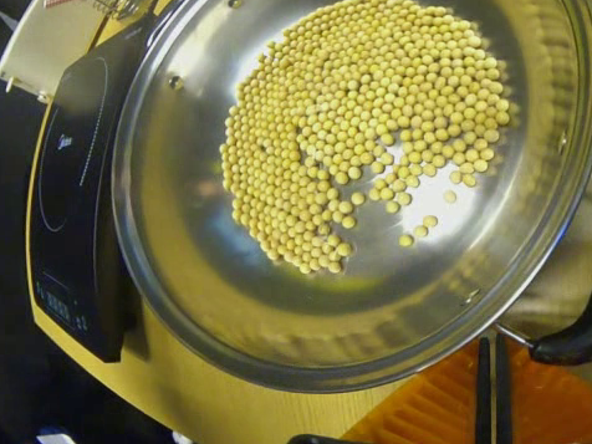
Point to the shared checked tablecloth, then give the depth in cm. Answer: The camera can't see the shared checked tablecloth from here.
